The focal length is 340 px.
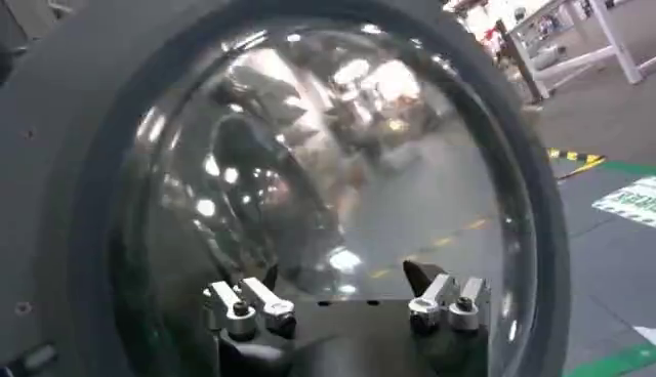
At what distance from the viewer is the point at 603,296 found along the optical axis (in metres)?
0.839

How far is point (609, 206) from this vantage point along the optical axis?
1.186m

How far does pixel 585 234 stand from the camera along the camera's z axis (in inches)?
43.94

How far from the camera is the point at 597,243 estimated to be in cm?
103.9

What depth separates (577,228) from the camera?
1.169 meters

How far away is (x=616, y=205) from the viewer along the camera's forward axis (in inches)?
46.05

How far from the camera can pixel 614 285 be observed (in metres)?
0.853

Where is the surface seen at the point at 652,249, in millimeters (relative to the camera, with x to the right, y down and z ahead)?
(868, 161, 895)

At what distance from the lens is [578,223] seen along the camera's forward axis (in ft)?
3.930

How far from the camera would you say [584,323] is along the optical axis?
0.798 meters
